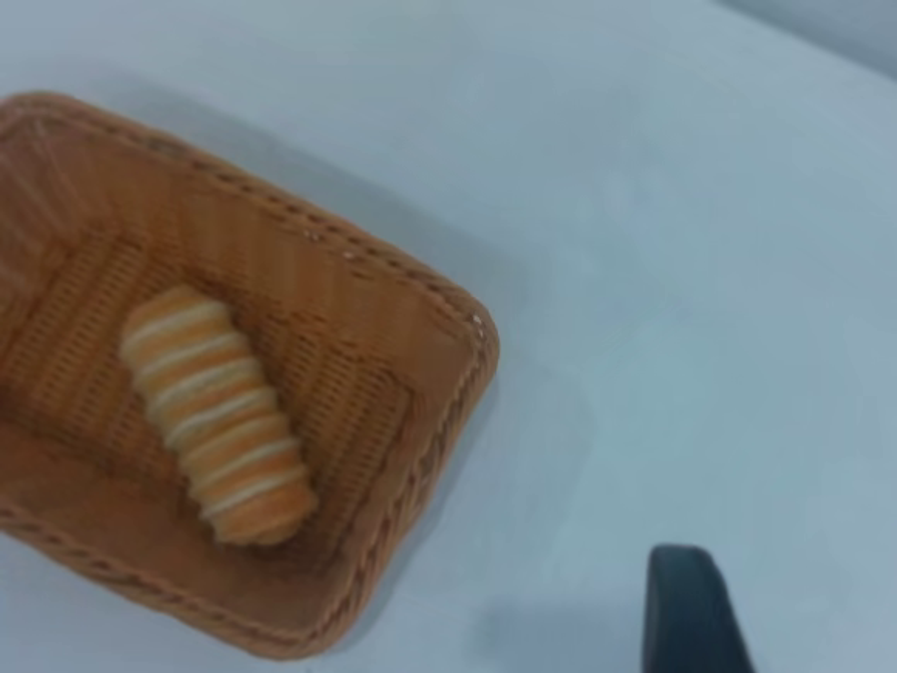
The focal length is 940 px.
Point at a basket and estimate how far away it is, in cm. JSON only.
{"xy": [379, 355], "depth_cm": 54.4}
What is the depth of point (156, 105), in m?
0.60
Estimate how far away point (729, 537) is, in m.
0.55
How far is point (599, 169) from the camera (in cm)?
60.3
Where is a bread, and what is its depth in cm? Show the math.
Pixel: (211, 403)
Opposite edges: (155, 297), (282, 540)
Apparent size = √((282 − 155)² + (540 − 297)²) = 274 px
Actual size ≈ 15.0 cm
Distance = focal length × actual size / apparent size = 940 × 15.0 / 274 = 51.5 cm
